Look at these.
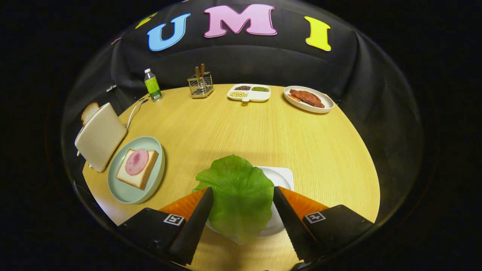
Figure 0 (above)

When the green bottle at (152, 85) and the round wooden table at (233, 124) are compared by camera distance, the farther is the green bottle.
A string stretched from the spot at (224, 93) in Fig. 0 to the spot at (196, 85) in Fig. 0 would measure thirteen centimetres.
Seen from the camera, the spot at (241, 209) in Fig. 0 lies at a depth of thirteen centimetres.
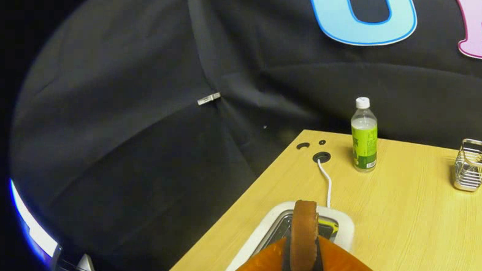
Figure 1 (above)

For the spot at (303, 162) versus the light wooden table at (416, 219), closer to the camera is the light wooden table at (416, 219).
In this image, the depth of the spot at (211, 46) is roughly seventy-five centimetres.
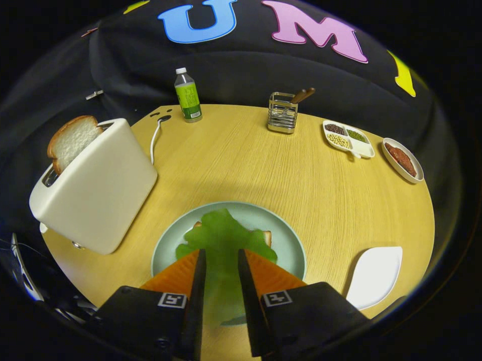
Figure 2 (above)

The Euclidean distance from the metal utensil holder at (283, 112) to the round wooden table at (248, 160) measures nineteen centimetres.
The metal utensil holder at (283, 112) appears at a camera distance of forty centimetres.
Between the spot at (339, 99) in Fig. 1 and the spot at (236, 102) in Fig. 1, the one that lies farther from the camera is the spot at (236, 102) in Fig. 1.
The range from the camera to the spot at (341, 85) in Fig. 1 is fifty-seven centimetres.
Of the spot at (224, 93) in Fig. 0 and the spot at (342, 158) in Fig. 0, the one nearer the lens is the spot at (342, 158) in Fig. 0.
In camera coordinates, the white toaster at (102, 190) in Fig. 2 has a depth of seventeen centimetres.
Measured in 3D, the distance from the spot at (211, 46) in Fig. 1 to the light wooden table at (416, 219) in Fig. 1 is ninety-two centimetres.
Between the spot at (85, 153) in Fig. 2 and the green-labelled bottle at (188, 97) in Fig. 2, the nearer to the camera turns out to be the spot at (85, 153) in Fig. 2.
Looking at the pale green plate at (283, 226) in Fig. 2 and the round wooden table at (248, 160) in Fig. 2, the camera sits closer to the pale green plate.
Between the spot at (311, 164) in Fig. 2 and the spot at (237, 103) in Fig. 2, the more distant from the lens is the spot at (237, 103) in Fig. 2.
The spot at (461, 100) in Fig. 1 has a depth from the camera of thirty centimetres.
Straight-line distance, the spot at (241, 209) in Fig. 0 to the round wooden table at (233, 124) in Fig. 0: twenty-four centimetres.
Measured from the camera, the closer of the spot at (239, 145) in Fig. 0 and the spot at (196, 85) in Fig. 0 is the spot at (239, 145) in Fig. 0.
